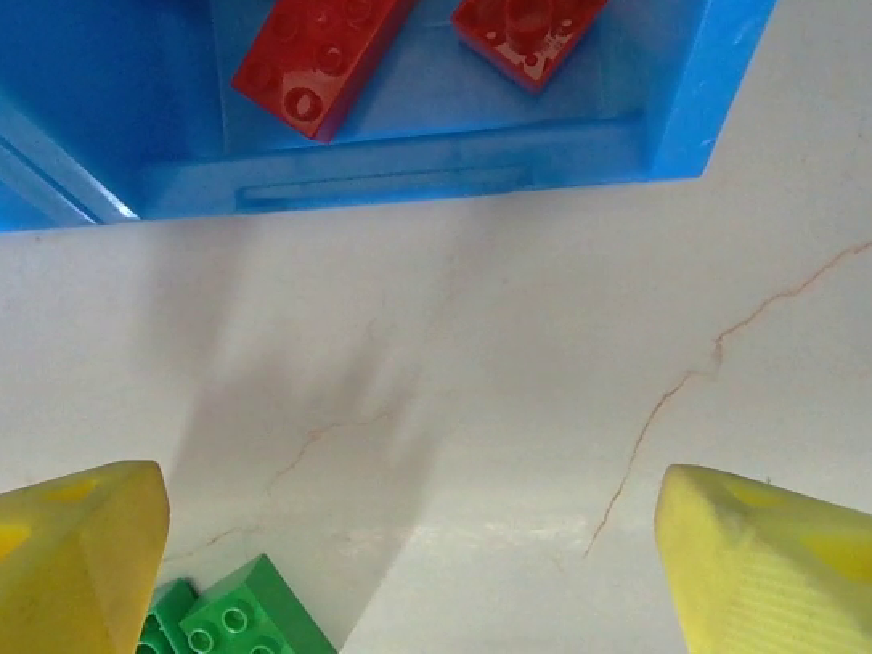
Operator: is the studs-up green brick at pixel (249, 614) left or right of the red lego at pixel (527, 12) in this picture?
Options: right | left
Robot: left
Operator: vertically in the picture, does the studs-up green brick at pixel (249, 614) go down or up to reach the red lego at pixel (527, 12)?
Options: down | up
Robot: up
